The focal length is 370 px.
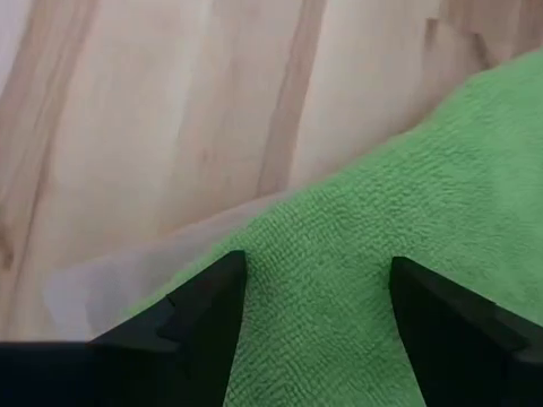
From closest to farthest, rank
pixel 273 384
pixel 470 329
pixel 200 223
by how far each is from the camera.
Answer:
1. pixel 470 329
2. pixel 273 384
3. pixel 200 223

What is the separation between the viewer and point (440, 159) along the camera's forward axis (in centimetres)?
12.6

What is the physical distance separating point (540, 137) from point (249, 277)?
0.404 feet

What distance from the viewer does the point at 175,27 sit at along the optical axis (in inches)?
5.59

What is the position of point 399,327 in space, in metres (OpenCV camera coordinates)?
(0.035, 0.033, 0.097)

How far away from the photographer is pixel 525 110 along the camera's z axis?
13.6cm

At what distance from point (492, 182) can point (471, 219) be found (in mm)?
17

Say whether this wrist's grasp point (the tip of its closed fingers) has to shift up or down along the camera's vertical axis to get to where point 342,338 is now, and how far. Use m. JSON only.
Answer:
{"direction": "down", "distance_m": 0.025}

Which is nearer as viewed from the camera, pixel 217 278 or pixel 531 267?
pixel 217 278

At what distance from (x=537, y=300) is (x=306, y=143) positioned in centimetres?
10.6

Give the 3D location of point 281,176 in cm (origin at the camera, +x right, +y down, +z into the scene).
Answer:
(0.4, -1.0, 14.3)

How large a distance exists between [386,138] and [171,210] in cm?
9.0

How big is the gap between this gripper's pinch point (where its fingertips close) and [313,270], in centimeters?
0.9

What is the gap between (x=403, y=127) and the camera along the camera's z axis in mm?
151

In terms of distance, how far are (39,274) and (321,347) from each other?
10.0 centimetres

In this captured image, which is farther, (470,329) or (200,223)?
(200,223)

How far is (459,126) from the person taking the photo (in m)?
0.130

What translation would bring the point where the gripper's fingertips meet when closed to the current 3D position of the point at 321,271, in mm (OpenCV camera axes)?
(1, 3, 9)

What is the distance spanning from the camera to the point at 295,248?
11.7 centimetres

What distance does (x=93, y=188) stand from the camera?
0.440 ft

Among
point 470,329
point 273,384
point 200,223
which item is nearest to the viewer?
point 470,329

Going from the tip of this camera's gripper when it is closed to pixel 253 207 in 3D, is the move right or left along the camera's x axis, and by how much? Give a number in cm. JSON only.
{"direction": "left", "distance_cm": 2.2}

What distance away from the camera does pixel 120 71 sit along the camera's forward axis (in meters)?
0.138

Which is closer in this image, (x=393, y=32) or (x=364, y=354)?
(x=364, y=354)

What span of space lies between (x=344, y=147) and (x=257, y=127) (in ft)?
0.117

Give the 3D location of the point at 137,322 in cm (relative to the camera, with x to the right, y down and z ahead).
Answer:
(-2.3, 2.1, 6.4)

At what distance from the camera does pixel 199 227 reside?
13.8 centimetres
